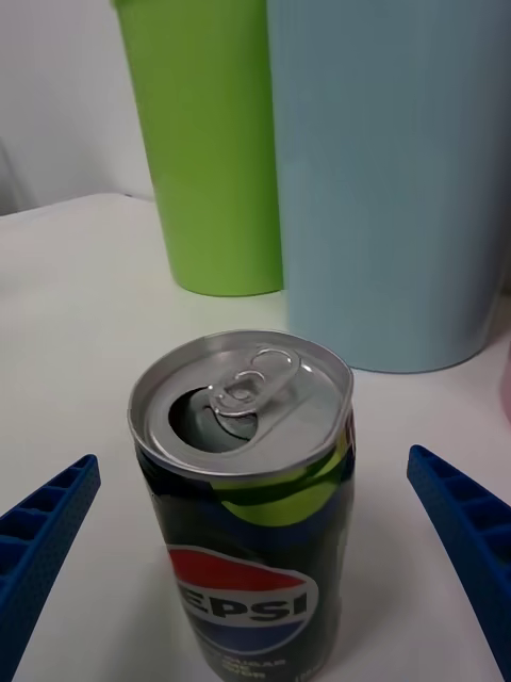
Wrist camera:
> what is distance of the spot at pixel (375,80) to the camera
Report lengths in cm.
18.3 centimetres
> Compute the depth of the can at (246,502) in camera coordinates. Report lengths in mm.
79 millimetres
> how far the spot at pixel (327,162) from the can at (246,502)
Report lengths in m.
0.189 metres
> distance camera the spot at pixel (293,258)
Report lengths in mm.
272 millimetres
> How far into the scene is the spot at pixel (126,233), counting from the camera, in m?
0.572 metres
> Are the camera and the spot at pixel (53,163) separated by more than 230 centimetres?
nope
